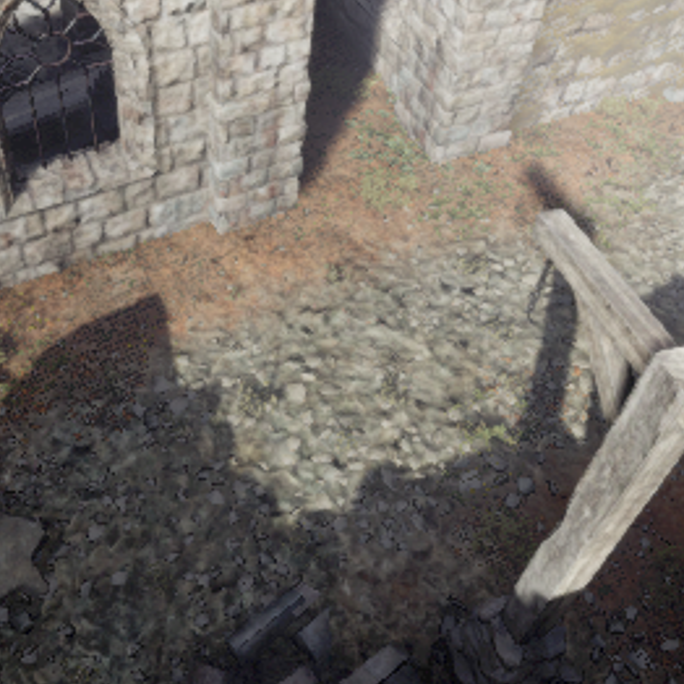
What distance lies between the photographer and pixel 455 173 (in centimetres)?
1330

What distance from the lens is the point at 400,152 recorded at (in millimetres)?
13483

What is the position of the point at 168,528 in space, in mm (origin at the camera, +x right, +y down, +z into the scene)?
(-1909, 1944, 9167)

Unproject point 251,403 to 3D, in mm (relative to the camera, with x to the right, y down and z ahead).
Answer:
(-1141, 688, 10276)

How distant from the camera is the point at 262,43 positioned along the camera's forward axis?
9812 millimetres

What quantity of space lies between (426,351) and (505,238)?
2.52 m

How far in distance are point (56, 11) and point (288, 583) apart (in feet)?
38.0

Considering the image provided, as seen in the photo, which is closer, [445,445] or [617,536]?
[617,536]

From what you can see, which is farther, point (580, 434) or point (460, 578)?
point (580, 434)

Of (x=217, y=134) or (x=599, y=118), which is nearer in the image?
(x=217, y=134)

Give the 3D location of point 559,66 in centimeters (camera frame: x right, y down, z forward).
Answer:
(340, -443, 1332)

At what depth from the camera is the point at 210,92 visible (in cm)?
1035

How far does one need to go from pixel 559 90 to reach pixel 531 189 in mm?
1984

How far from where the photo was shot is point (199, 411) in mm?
10135

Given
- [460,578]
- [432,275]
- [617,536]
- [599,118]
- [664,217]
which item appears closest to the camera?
[617,536]

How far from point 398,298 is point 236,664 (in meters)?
5.13

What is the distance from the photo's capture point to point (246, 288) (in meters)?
11.5

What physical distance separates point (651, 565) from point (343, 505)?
315cm

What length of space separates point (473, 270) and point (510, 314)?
0.88 metres

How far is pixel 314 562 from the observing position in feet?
29.9

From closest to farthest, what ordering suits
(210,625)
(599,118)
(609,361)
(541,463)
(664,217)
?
(609,361), (210,625), (541,463), (664,217), (599,118)

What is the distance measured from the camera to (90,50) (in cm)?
1397

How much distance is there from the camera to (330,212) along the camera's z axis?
41.2ft
